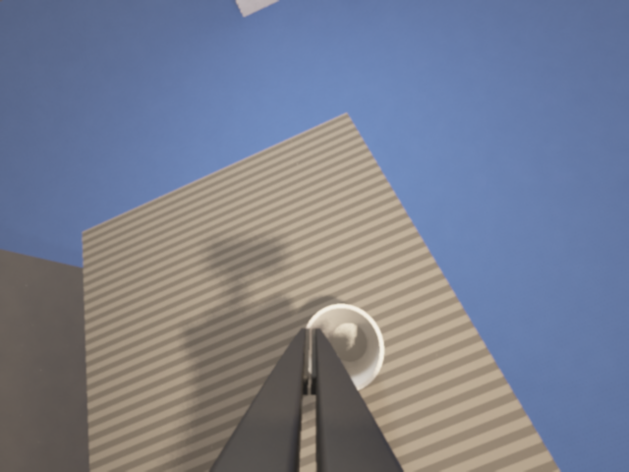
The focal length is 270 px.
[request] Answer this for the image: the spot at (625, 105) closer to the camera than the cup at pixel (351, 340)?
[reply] nope
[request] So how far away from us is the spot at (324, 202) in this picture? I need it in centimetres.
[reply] 42.2 cm
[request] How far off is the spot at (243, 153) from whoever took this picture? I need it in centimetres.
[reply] 156.8 cm
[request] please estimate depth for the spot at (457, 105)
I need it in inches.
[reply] 55.7 in
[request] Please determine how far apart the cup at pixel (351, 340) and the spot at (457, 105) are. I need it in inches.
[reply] 60.1 in
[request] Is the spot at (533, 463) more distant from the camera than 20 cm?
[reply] yep
